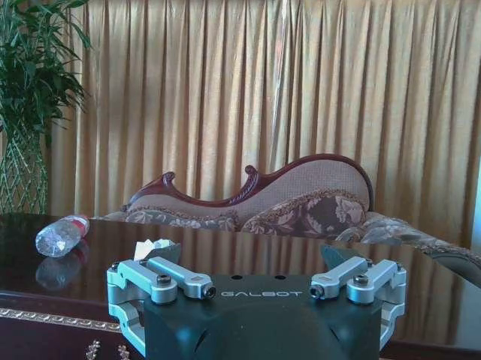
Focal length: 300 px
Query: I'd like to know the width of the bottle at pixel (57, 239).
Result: 6.3 cm.
